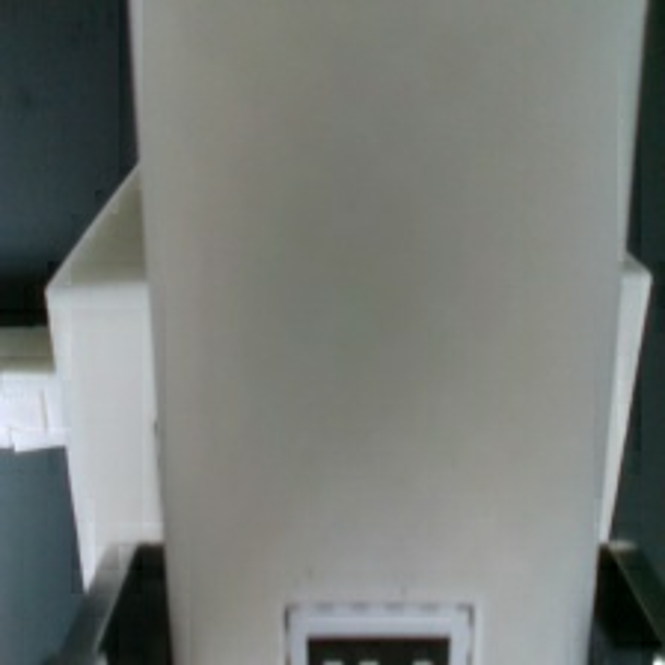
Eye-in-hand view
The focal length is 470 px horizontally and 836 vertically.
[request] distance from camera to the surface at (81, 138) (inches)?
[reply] Approximately 8.1 inches
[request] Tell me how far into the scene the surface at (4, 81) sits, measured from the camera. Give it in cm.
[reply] Approximately 19.9 centimeters
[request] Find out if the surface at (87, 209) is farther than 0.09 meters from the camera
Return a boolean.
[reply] True
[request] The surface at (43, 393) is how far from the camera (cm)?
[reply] Approximately 19.8 centimeters
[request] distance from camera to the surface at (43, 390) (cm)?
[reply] Approximately 19.8 centimeters
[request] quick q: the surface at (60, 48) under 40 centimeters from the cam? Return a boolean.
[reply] True
